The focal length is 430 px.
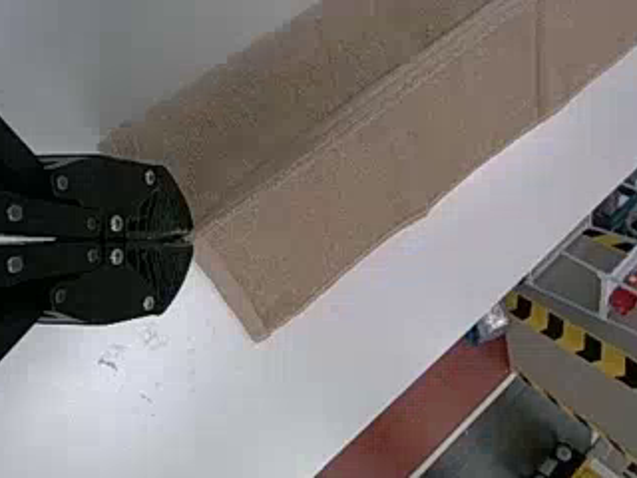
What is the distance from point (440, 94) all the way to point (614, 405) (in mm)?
2346

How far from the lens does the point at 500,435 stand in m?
3.21

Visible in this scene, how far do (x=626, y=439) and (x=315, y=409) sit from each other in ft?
8.08

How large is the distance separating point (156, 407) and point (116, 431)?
3.2cm

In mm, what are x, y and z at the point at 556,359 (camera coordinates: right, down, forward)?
(1261, 639, 2228)

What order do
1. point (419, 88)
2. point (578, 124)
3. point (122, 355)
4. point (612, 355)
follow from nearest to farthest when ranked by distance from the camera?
point (122, 355) < point (419, 88) < point (578, 124) < point (612, 355)

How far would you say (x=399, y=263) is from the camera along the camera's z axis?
44.9 centimetres

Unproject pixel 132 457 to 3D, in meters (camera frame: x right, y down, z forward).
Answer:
(-0.153, 0.180, 0.361)

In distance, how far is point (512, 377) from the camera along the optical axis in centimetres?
286.7

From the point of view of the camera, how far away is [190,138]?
11.35 inches

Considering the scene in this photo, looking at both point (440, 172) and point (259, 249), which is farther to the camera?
point (440, 172)

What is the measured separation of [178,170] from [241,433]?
0.27 m

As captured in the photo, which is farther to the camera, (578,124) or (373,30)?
(578,124)

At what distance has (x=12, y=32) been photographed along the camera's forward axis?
22.3 cm

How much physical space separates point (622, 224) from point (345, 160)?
2.66 meters

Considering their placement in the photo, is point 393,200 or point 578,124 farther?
point 578,124

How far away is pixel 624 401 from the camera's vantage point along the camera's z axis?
77.32 inches

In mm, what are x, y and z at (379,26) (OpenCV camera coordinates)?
(47, -162, 327)

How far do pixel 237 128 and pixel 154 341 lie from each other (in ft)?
0.56

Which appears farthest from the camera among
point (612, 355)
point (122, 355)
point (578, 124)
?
point (612, 355)

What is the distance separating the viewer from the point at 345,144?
0.35 metres

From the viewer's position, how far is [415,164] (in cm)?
39.1

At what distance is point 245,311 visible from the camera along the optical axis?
358 mm
